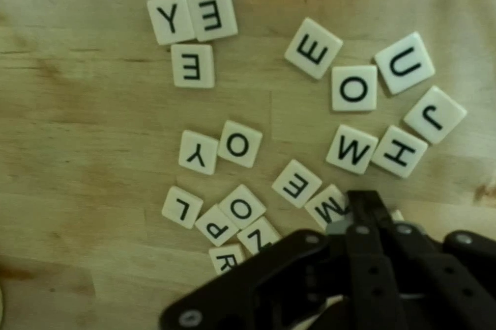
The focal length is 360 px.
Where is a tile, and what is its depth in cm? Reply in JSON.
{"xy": [315, 45], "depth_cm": 15.1}
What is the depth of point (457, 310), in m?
0.082
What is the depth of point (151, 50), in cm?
16.9
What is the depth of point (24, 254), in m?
0.233
